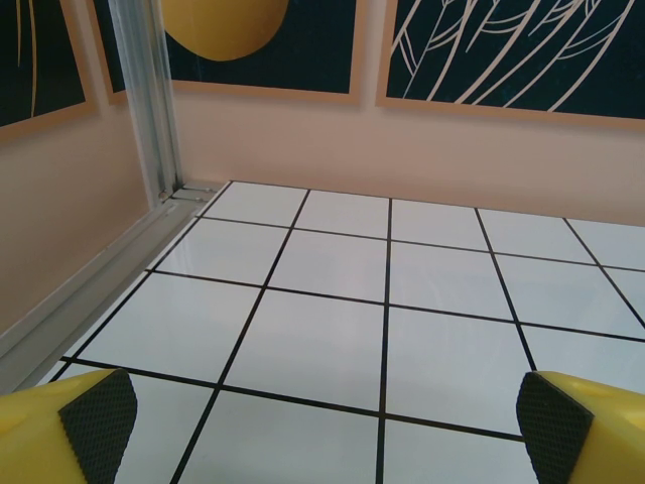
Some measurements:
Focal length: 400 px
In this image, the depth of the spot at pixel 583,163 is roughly 44.4 centimeters.
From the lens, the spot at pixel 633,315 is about 31.6 centimeters away.
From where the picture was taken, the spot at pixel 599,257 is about 38.7 centimeters away.
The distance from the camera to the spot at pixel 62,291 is 31.8 centimeters.
